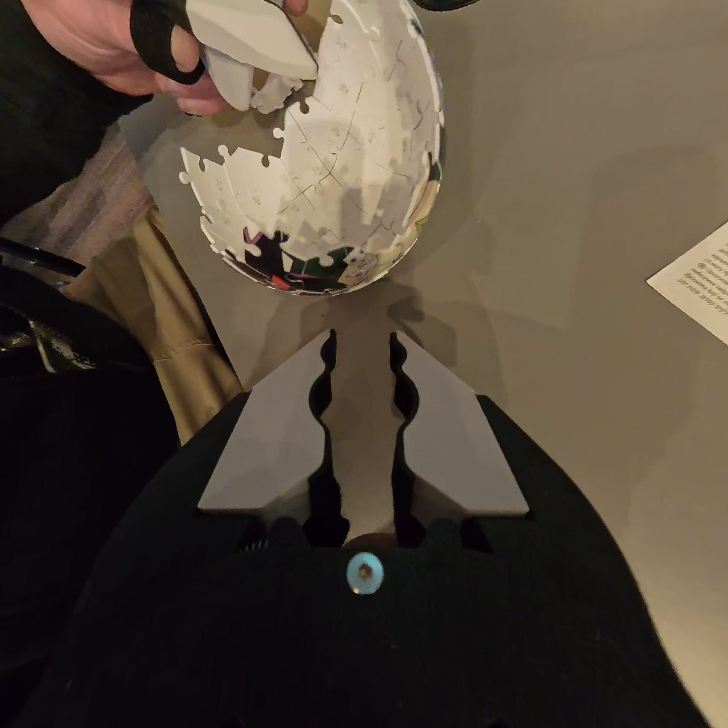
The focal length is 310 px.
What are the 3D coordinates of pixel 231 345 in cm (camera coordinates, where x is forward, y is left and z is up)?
(24.3, 10.5, 1.4)

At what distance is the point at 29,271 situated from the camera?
5.754 ft

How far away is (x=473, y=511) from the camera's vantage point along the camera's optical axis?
0.206 ft

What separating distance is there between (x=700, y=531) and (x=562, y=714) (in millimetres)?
147

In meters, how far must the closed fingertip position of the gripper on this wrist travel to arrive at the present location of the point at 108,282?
0.334

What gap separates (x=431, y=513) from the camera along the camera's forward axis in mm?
70

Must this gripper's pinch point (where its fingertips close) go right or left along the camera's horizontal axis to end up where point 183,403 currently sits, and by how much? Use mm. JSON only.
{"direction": "left", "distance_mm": 158}

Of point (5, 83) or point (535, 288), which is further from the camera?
point (5, 83)

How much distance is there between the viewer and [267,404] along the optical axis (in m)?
0.089

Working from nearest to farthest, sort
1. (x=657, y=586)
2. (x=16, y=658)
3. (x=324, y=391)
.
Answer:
(x=324, y=391)
(x=657, y=586)
(x=16, y=658)

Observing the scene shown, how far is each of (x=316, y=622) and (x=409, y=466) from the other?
36 mm

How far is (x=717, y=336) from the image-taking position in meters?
0.133

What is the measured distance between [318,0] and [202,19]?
19.4 centimetres

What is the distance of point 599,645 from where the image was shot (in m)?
0.043

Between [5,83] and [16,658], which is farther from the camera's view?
[5,83]

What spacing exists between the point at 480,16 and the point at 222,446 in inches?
11.82

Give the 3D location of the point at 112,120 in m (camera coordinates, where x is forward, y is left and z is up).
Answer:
(0.262, 0.215, 0.209)

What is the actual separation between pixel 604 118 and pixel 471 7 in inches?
5.06

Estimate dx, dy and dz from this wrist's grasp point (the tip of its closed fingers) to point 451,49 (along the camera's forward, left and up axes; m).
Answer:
(0.053, -0.058, 0.196)

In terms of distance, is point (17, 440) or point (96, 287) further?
point (96, 287)

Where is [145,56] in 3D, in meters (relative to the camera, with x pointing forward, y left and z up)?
(0.159, 0.114, 0.160)

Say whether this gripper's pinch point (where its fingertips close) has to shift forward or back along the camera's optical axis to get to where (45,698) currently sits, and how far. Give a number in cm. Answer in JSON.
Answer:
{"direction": "back", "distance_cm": 11.2}

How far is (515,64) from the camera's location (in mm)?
187

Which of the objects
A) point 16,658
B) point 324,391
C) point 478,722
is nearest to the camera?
point 478,722

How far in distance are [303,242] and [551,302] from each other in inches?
5.09

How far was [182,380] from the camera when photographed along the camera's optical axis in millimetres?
274

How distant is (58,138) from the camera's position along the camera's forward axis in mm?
245
